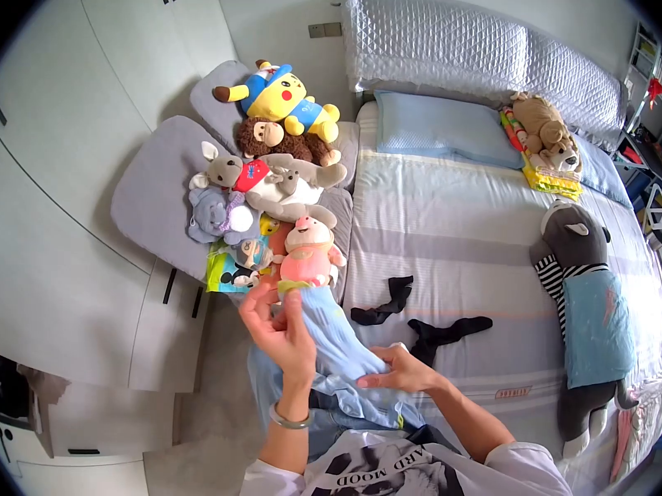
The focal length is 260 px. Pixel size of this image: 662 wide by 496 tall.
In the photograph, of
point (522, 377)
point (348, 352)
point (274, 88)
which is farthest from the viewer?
point (274, 88)

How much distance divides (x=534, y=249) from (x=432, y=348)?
53.5 centimetres

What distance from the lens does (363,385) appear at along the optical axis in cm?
33.8

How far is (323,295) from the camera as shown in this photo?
1.065 ft

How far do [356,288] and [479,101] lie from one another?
3.909ft

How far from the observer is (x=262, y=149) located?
0.81m

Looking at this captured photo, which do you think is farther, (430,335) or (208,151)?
(430,335)

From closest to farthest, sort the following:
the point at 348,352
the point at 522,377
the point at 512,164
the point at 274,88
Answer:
the point at 348,352 < the point at 522,377 < the point at 274,88 < the point at 512,164

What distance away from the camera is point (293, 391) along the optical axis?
0.30m

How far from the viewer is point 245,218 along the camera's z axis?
0.64 m

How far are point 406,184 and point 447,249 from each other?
27.9 cm

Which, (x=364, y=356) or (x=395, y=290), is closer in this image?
(x=364, y=356)

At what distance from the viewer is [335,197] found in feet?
2.79

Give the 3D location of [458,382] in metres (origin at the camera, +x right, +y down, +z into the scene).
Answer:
(0.351, 0.365, 0.563)

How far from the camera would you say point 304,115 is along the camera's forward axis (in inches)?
34.21

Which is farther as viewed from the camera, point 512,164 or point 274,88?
point 512,164

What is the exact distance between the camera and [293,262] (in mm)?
641

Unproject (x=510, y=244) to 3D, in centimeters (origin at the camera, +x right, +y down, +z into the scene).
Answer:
(62.6, -1.9, 72.8)

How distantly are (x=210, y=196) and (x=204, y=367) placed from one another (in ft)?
2.77

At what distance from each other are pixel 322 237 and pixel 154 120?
2.463 feet

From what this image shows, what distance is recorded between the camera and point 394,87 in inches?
41.50

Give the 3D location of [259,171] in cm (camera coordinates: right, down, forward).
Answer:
(-18.4, -19.7, 61.8)

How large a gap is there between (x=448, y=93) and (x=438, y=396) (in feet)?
4.28
